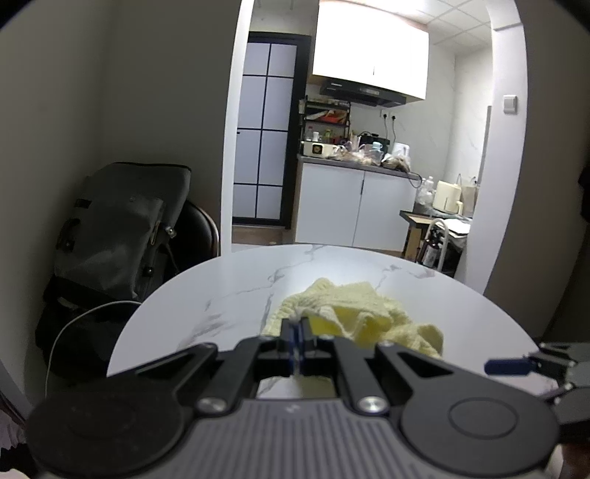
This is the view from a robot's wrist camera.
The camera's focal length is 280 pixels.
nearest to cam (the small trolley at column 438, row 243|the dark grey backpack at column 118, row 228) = dark grey backpack
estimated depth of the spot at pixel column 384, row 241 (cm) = 224.4
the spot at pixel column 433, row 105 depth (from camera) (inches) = 85.6
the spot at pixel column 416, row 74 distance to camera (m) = 1.713
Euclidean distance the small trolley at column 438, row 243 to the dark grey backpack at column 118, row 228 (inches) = 55.4
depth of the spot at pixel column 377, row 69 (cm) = 171.3
